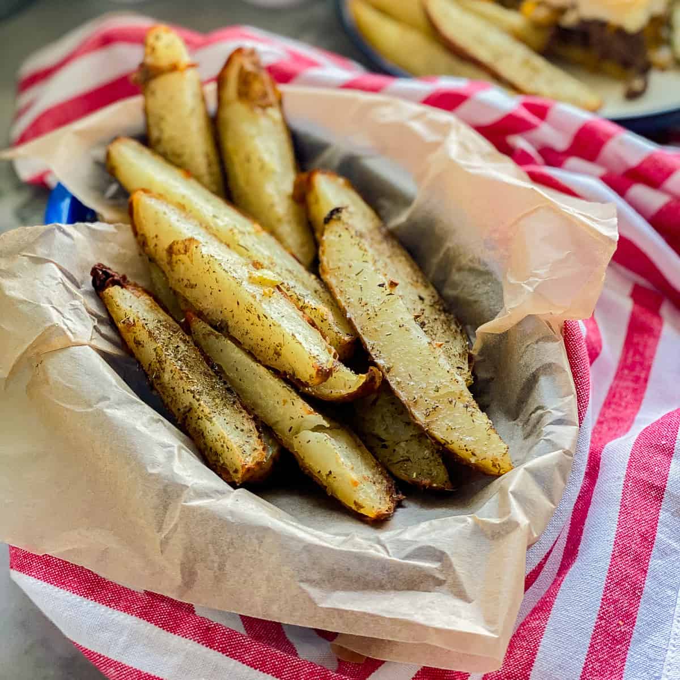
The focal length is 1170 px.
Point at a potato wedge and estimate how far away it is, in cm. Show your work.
Position in the image: (407, 351)
Edges: (325, 228), (492, 473)
Apparent span = sqrt((492 - 325)^2 + (473 - 228)^2) = 297 px
True span ≈ 9.5 cm
Distance from the camera = focal length * true span / apparent span = 1170 * 9.5 / 297 = 37.4 cm
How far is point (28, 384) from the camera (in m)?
0.375
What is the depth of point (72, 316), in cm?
38.6
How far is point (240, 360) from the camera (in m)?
0.380
